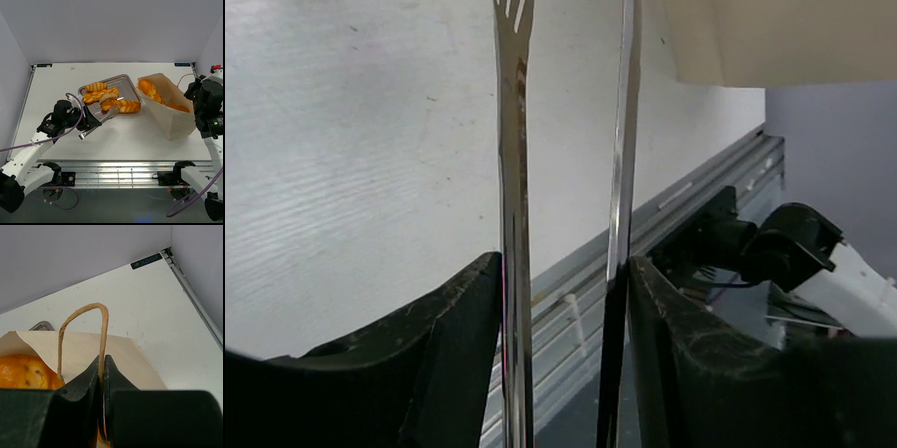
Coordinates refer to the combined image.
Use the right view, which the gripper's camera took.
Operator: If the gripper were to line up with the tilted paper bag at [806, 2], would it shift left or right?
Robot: right
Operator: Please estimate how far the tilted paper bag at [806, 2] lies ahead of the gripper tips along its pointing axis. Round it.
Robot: 0.25 m
